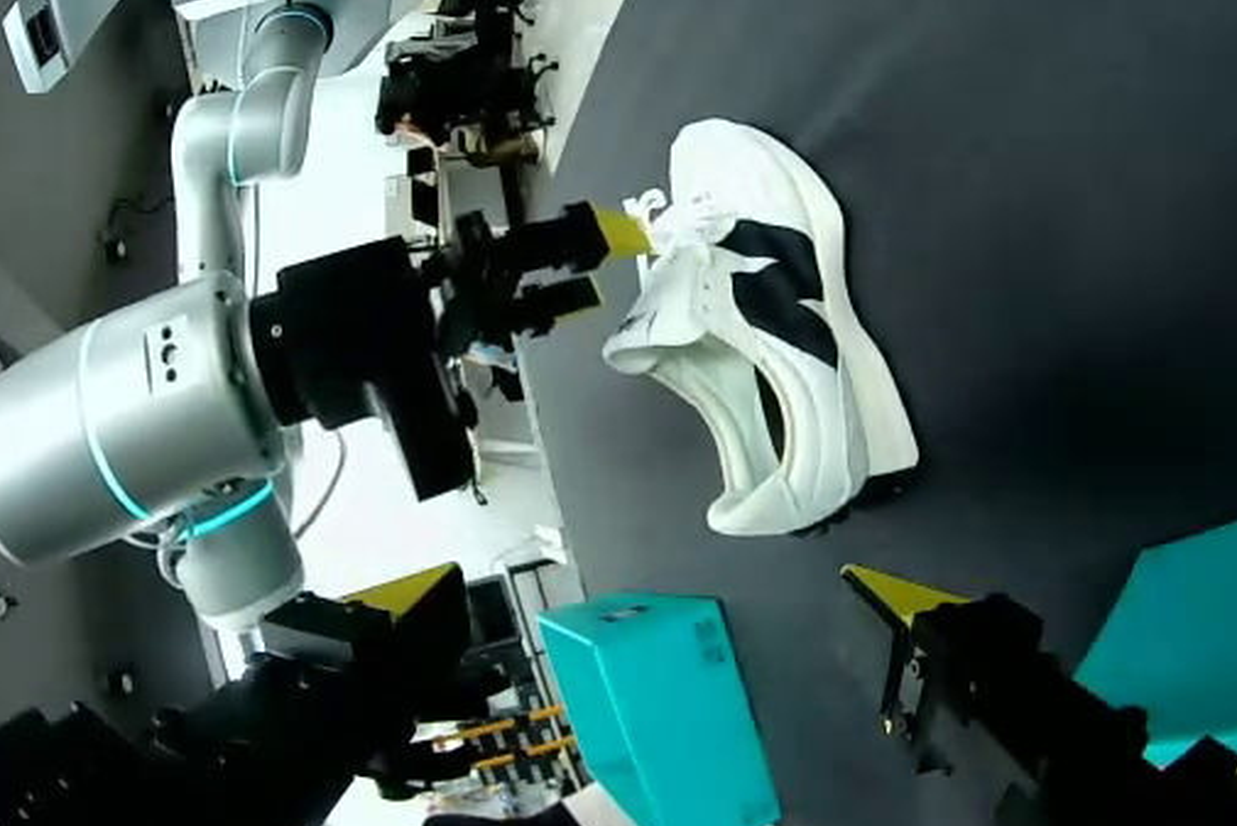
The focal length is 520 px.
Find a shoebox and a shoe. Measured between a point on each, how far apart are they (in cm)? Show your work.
Shoebox: pixel (647, 675), depth ≈ 44.6 cm
Shoe: pixel (745, 324), depth ≈ 27.0 cm
Offset in the image plane ≈ 32.1 cm
Depth offset = 44.6 - 27.0 = 17.6 cm
Total distance = √(offset in the image plane² + depth offset²) = √(32.1² + 17.6²) = 36.6 cm
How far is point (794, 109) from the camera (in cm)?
31.5
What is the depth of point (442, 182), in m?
3.145
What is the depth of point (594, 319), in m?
0.706
